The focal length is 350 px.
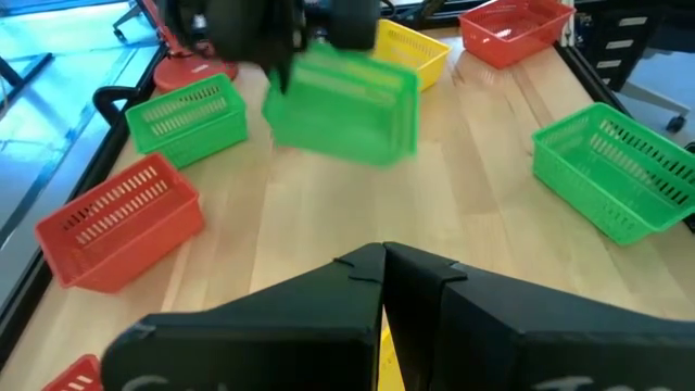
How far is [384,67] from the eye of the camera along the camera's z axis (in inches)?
14.33

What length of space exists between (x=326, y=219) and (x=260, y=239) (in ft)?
0.268

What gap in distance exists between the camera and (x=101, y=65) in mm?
2768

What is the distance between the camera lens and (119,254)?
1.177 ft

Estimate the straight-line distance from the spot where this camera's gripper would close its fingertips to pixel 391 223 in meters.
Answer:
0.306

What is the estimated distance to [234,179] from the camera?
0.486m

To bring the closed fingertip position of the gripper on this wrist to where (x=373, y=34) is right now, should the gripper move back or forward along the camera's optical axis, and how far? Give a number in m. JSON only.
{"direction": "forward", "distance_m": 0.182}

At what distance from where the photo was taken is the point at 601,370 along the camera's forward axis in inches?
1.43

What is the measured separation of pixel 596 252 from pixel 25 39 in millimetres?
4547

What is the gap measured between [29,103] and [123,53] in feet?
2.522

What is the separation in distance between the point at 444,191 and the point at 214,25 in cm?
30.5

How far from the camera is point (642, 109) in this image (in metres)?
1.533

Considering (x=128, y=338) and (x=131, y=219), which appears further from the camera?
(x=131, y=219)

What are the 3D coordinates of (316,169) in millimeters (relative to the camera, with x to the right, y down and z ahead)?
(-46, -39, 481)

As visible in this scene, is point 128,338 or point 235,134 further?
point 235,134

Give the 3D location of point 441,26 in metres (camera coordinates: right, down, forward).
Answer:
(0.181, -0.343, 0.697)

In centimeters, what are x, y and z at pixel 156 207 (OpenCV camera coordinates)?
(-25.4, 1.2, 45.9)

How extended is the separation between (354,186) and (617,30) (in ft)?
2.215

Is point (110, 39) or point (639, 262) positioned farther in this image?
point (110, 39)

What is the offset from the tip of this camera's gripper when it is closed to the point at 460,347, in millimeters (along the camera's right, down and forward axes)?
(6, 3, -58)

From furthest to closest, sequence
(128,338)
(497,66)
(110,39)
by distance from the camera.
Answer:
1. (110,39)
2. (497,66)
3. (128,338)

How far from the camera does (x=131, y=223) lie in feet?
1.467

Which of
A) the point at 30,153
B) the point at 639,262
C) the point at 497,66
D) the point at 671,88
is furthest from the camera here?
the point at 30,153

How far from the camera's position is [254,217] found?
1.438 feet

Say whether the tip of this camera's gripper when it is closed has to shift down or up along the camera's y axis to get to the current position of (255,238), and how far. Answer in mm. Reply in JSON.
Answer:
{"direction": "down", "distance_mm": 28}

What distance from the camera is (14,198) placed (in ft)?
6.085

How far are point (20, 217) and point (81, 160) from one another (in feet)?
1.392
